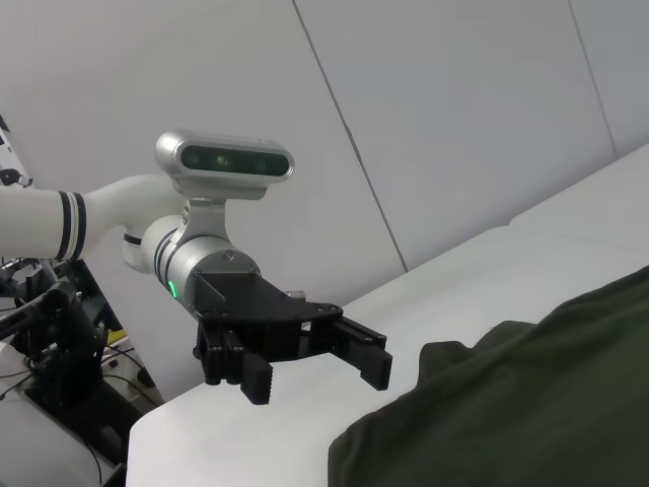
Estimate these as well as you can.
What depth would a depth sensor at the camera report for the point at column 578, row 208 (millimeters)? 830 mm
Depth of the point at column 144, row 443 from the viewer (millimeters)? 730 mm
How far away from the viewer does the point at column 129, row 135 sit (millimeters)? 781 mm
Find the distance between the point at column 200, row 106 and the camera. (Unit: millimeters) 798 mm
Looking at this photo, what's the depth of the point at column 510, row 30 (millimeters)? 892 mm
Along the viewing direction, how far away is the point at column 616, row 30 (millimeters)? 924 mm
